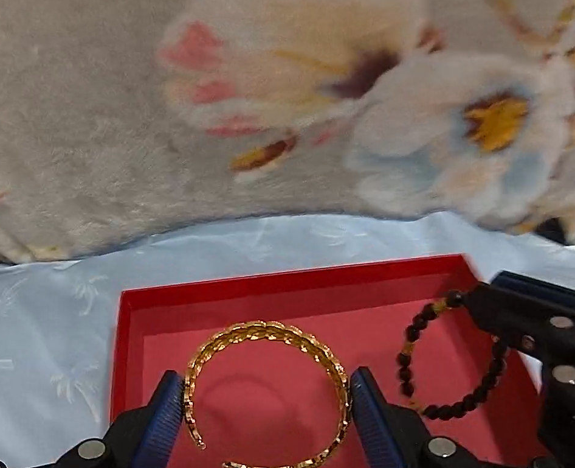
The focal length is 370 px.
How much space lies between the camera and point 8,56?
193mm

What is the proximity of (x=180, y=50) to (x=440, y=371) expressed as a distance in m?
0.284

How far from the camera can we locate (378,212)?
13.73 inches

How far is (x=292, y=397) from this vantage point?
0.220 meters

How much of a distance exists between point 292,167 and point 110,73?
16.1 centimetres

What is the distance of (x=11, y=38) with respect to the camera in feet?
0.605

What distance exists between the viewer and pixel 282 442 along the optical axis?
19.7cm

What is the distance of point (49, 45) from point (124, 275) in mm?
203

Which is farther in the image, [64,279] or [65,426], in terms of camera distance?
[64,279]

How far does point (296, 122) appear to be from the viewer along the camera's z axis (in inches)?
10.80

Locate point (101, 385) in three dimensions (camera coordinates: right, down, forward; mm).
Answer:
(-129, 103, 221)

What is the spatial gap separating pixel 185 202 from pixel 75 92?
137 millimetres

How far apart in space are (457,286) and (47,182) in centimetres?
35.0

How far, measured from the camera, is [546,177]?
0.320 meters

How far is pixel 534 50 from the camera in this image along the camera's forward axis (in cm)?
22.0

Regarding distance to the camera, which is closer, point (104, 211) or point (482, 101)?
point (482, 101)

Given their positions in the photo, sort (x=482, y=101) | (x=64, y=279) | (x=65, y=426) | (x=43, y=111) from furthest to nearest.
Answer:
(x=64, y=279), (x=482, y=101), (x=43, y=111), (x=65, y=426)

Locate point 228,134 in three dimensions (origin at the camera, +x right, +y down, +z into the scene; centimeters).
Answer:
(-4.4, -7.6, 27.7)

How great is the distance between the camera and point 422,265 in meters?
0.255

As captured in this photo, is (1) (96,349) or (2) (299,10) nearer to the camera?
(2) (299,10)

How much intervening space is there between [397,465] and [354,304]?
0.202 meters

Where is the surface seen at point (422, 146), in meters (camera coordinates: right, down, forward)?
(0.113, -0.075, 0.294)

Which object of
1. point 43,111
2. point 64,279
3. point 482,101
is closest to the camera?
point 43,111
